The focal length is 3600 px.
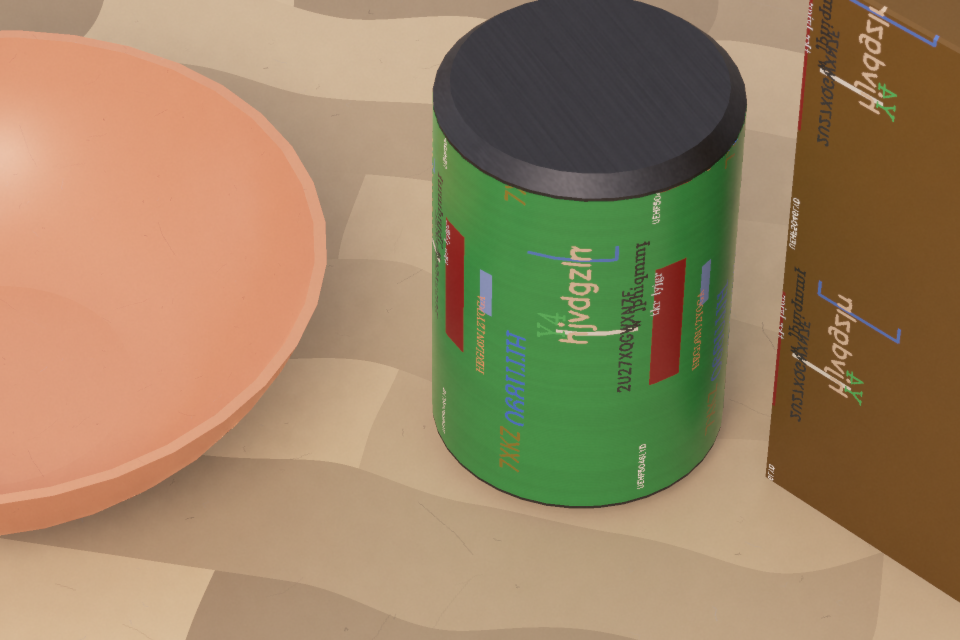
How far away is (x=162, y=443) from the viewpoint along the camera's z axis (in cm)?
89.6

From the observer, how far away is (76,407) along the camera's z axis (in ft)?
3.00

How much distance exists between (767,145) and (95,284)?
0.630 ft

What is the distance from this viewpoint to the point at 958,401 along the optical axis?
833mm

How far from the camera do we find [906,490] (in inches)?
34.03

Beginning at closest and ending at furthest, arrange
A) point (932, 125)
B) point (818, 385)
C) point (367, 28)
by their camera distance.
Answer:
1. point (932, 125)
2. point (818, 385)
3. point (367, 28)

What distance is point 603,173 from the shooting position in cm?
82.0

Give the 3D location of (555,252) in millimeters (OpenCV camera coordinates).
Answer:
(17, -16, 832)

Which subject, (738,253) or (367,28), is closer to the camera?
(738,253)

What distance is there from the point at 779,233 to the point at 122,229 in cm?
17.6

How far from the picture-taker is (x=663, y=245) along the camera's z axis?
835mm

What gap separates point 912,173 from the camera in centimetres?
80.4

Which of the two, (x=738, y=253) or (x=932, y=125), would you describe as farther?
(x=738, y=253)

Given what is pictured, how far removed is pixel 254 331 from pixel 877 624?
173 millimetres

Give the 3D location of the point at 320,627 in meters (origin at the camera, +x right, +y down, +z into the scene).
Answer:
(-0.038, 0.074, 0.865)

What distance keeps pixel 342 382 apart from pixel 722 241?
0.12 m

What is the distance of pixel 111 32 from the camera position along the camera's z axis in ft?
3.38

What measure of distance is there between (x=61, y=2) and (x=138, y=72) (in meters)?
0.10

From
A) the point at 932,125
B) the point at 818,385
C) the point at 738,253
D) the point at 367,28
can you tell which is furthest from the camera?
the point at 367,28

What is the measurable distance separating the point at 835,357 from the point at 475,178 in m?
0.10

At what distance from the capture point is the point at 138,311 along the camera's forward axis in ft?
3.08

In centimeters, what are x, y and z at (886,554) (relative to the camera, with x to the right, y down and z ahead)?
(10.0, 5.8, 88.3)
